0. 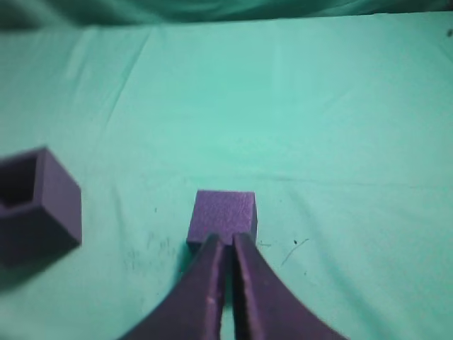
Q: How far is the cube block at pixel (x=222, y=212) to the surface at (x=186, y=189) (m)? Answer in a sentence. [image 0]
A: The straight-line distance between the cube block at pixel (x=222, y=212) and the surface at (x=186, y=189) is 0.103m.
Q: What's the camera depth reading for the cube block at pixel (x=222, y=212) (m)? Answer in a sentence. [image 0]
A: From the lens, the cube block at pixel (x=222, y=212) is about 0.317m away.
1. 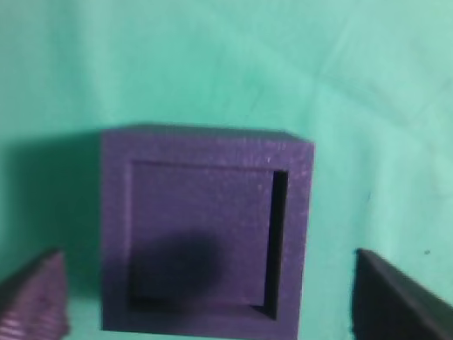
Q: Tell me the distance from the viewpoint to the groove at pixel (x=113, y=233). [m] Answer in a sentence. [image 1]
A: The groove at pixel (x=113, y=233) lies at roughly 0.176m from the camera.
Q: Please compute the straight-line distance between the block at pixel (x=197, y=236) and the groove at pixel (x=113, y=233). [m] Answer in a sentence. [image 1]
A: Between the block at pixel (x=197, y=236) and the groove at pixel (x=113, y=233), the distance is 0.035m.
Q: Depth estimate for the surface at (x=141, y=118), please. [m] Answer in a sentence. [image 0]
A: The surface at (x=141, y=118) is at a depth of 0.504m.
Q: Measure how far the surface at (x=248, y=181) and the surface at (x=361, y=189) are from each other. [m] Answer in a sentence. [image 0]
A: Measured point to point, the surface at (x=248, y=181) and the surface at (x=361, y=189) are 0.124m apart.
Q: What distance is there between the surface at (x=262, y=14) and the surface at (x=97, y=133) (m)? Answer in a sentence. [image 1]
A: The surface at (x=262, y=14) and the surface at (x=97, y=133) sit about 0.116m from each other.
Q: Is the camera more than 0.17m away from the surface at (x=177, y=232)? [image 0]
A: Yes.
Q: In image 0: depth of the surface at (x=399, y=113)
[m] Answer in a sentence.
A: The camera's distance to the surface at (x=399, y=113) comes out to 0.442m.
